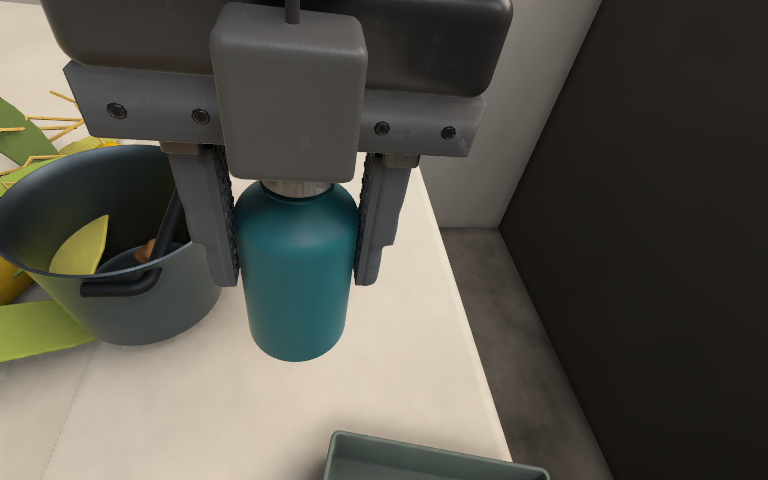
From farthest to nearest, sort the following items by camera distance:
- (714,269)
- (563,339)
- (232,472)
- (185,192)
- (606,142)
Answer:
1. (563,339)
2. (606,142)
3. (714,269)
4. (232,472)
5. (185,192)

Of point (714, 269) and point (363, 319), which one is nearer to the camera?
point (363, 319)

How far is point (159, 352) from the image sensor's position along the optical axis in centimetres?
32.4

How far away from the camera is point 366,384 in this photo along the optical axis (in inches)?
12.94

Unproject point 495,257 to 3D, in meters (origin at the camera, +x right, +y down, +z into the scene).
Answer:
(0.419, 0.066, 1.528)

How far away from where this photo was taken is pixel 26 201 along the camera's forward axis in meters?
0.291

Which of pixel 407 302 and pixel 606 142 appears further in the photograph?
pixel 606 142

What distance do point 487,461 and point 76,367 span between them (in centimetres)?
30.4

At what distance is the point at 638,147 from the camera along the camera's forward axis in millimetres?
946

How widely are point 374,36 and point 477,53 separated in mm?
28

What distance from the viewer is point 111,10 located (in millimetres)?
90

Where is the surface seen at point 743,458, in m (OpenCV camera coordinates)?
(0.632, 0.384, 0.714)

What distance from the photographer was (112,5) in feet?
0.293

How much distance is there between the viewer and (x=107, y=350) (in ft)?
1.046

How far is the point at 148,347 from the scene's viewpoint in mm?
325

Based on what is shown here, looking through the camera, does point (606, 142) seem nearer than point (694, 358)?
No

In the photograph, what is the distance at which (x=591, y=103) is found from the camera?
110.5 centimetres

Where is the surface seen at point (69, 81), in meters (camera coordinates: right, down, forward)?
(-0.078, -0.039, 0.101)

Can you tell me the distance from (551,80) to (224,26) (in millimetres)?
1324

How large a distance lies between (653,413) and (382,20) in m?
1.091

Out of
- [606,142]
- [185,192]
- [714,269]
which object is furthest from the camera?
[606,142]

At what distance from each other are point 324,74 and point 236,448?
0.925 ft

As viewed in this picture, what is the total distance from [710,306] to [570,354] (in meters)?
0.465
